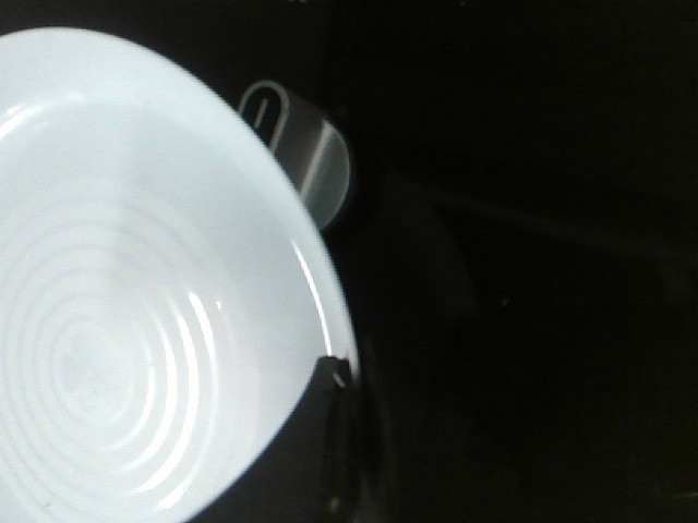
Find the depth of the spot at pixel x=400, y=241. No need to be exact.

Seen from the camera, the spot at pixel x=400, y=241 lies at a depth of 7 inches.

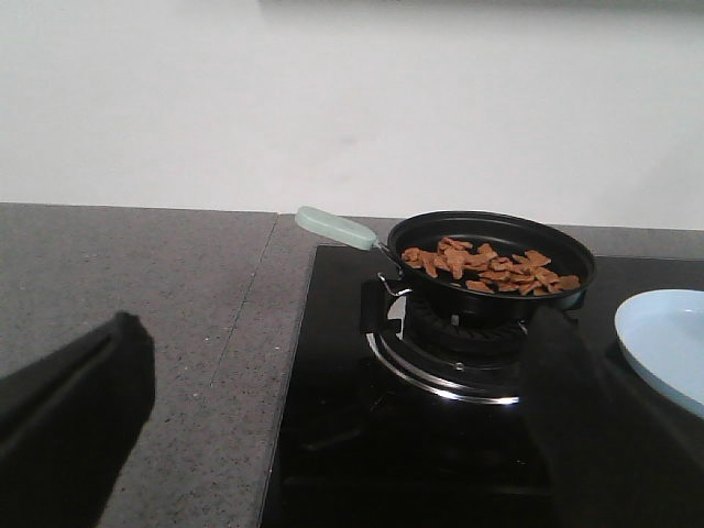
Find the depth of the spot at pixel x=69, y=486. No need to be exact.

Seen from the camera, the spot at pixel x=69, y=486 lies at a depth of 3 inches.

